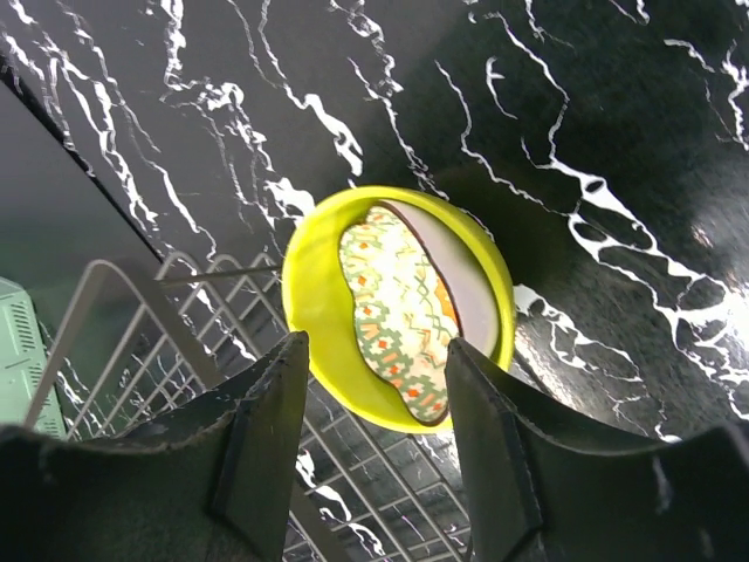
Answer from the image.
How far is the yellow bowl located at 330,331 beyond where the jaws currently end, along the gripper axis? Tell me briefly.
Around 5 centimeters to go.
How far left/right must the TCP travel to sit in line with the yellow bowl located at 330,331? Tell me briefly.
2 centimeters left.
